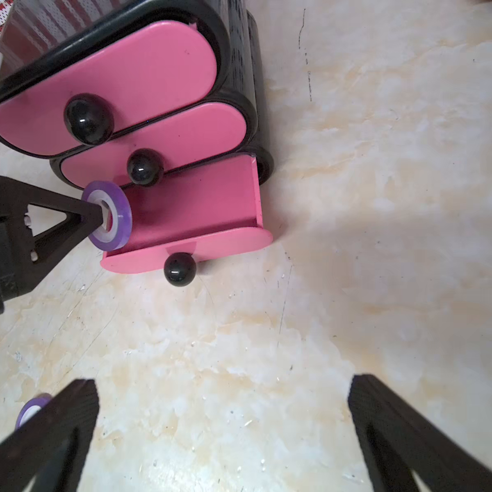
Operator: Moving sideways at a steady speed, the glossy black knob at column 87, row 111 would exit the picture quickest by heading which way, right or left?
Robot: Left
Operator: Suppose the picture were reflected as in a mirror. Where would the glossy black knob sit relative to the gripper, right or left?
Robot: Right
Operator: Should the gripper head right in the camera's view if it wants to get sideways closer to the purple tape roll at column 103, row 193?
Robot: No
